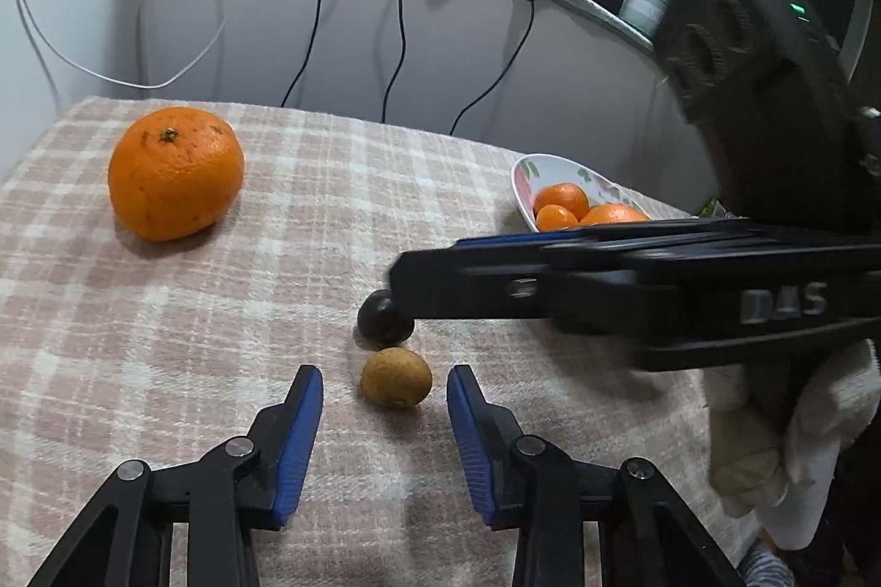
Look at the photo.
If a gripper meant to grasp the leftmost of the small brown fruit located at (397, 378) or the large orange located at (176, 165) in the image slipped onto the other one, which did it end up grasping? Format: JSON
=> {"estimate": "the small brown fruit"}
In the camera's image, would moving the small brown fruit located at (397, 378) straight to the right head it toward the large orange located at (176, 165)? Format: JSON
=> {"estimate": "no"}
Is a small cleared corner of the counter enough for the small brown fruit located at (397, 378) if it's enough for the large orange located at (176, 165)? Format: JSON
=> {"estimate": "yes"}
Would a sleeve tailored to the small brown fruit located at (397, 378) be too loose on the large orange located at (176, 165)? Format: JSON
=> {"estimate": "no"}
